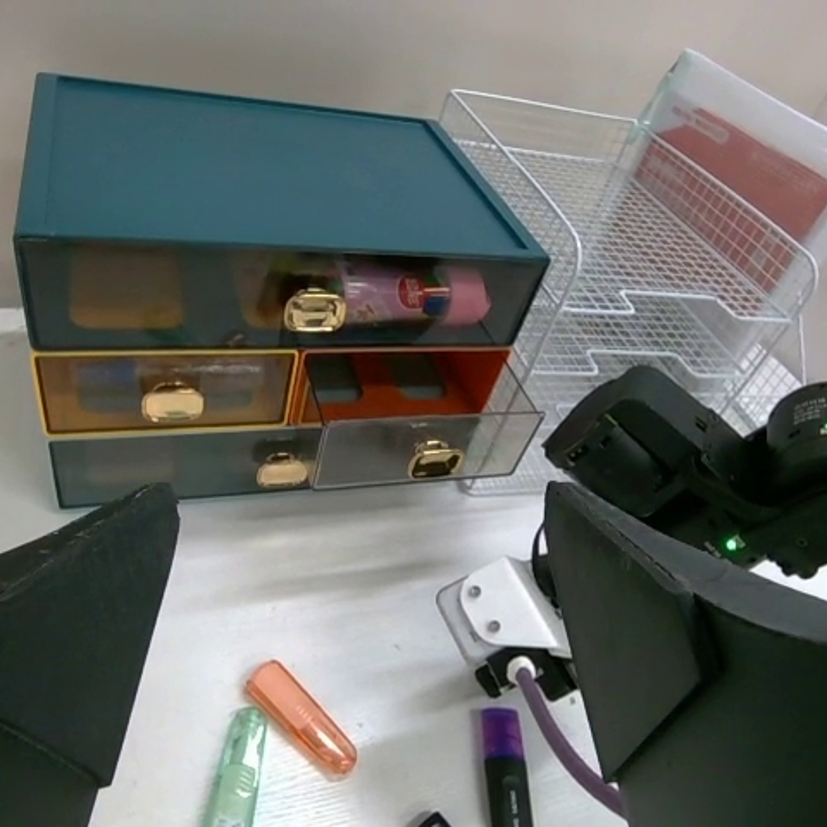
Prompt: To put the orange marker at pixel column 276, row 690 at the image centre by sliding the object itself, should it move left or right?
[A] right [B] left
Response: [A] right

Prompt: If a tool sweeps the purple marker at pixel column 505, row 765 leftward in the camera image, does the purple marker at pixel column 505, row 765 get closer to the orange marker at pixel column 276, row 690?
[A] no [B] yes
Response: [B] yes

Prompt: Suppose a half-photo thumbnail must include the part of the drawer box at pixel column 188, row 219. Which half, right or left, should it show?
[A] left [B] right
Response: [A] left

